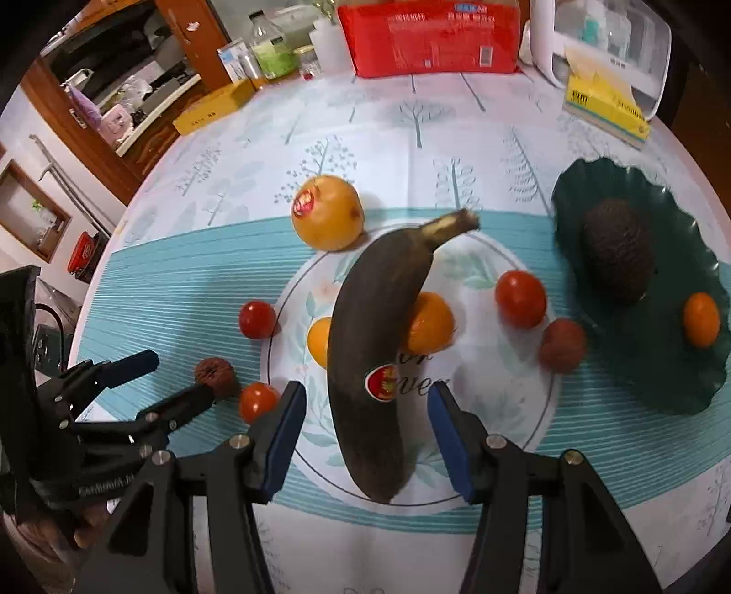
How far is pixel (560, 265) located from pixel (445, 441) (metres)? around 0.162 m
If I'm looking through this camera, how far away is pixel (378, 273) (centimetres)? around 11.9 cm
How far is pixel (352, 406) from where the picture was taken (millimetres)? around 122 mm
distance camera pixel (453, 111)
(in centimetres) around 26.3 cm
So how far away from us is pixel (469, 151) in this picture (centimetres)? around 22.9 cm
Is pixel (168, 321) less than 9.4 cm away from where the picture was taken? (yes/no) no
